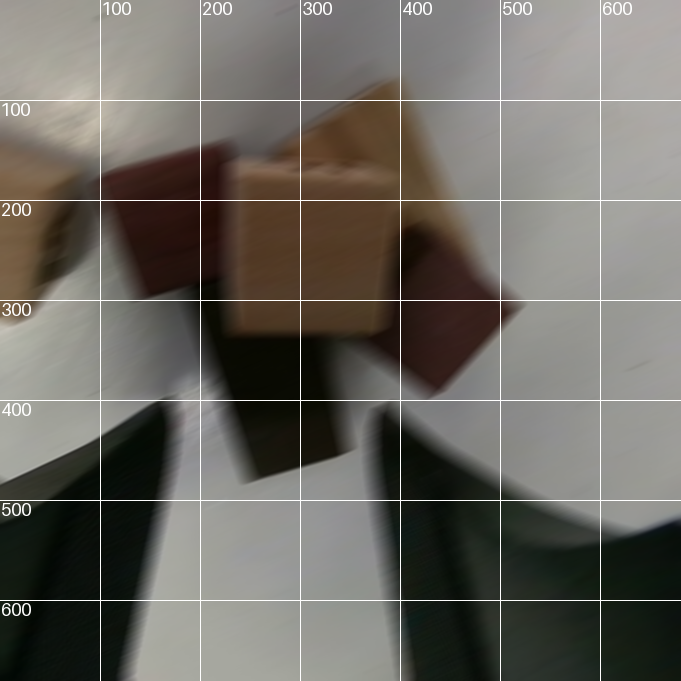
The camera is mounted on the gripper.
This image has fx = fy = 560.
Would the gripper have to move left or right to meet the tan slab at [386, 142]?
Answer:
right
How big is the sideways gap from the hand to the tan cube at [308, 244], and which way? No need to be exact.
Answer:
right: 9 mm
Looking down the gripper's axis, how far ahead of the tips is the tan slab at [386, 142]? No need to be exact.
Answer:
around 32 mm
